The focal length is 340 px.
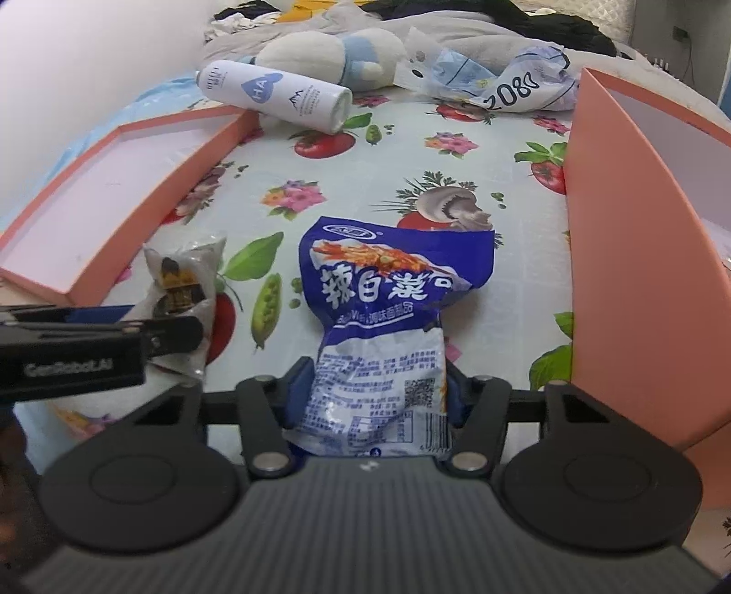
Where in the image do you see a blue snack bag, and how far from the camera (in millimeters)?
[388, 320], 134 millimeters

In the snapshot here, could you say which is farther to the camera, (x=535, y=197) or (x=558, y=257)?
(x=535, y=197)

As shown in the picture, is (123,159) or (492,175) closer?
(492,175)

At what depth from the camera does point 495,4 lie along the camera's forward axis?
1.857ft

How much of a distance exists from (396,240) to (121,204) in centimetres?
33.9

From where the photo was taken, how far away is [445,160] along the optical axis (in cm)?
31.5

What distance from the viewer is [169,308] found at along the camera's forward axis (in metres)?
0.176

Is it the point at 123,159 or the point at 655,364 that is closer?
the point at 655,364

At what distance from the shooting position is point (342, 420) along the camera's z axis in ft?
0.361

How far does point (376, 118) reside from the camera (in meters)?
0.389

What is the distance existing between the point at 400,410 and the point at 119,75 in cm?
168.2

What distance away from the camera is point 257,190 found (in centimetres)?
29.4

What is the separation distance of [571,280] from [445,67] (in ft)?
1.318

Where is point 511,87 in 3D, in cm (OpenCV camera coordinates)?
(17.9, -25.0, 35.6)

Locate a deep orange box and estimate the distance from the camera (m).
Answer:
[630,256], 0.115 m

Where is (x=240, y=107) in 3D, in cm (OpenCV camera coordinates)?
(-16.2, -21.7, 35.8)

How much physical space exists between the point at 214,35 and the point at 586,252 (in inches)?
78.37

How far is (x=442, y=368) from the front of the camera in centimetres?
11.4

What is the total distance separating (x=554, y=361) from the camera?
0.167 metres
